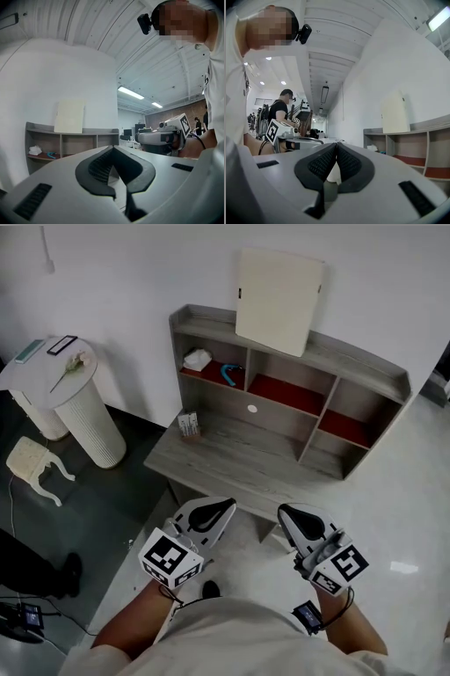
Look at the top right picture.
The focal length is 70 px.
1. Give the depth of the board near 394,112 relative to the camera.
Approximately 0.418 m
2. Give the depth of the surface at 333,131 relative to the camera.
Approximately 2.830 m
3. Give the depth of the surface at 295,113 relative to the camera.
Approximately 4.957 m
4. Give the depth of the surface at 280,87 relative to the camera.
Approximately 5.617 m
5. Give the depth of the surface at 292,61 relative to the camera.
Approximately 3.340 m
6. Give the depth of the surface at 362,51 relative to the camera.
Approximately 1.061 m
